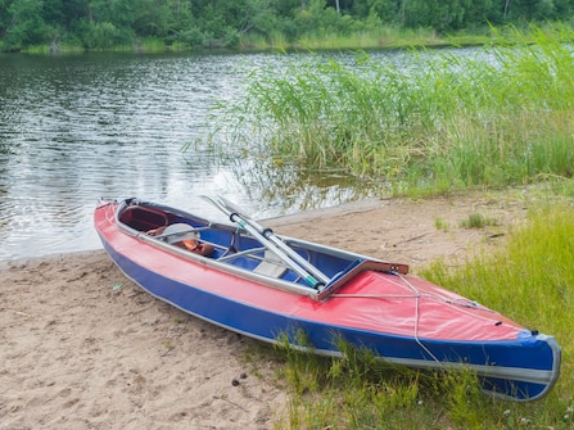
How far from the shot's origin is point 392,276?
4857 millimetres

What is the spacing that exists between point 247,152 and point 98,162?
284cm

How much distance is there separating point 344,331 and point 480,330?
87 centimetres

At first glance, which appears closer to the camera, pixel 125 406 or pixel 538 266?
pixel 125 406

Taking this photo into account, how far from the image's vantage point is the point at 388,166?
11.4 metres

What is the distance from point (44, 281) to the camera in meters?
6.99

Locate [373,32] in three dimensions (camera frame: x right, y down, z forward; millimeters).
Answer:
(6408, -13571, 53693)

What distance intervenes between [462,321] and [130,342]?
2.63m

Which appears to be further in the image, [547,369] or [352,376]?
[352,376]

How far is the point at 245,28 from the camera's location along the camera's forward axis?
56.7 m

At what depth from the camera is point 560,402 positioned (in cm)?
371

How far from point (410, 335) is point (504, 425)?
0.70 meters

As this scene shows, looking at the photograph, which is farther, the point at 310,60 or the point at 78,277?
the point at 310,60

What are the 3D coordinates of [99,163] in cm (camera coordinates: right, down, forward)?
(-353, -97, 1385)

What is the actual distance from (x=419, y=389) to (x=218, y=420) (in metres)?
1.19

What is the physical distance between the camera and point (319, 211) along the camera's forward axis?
9.83 meters

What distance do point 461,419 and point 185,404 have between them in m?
1.70

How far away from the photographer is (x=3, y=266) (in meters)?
7.58

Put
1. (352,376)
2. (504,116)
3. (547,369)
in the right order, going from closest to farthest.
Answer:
(547,369), (352,376), (504,116)

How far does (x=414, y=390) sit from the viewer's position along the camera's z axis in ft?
12.8

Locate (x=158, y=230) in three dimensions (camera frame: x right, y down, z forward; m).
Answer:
(-1.23, 0.15, 7.01)

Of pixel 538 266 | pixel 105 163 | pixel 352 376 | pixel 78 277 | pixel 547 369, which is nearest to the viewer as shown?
pixel 547 369

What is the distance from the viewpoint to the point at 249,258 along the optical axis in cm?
610
